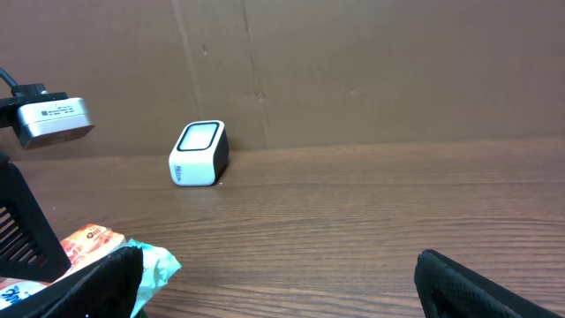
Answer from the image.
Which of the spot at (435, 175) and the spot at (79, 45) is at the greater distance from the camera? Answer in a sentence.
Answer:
The spot at (79, 45) is deeper.
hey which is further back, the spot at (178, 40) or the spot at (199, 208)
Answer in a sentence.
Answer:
The spot at (178, 40) is further away.
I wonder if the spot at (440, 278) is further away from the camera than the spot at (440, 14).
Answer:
No.
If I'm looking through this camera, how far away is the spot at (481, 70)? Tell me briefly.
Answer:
Maybe 50.9 centimeters.
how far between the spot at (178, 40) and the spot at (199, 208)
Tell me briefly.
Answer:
Looks like 35.6 centimeters.
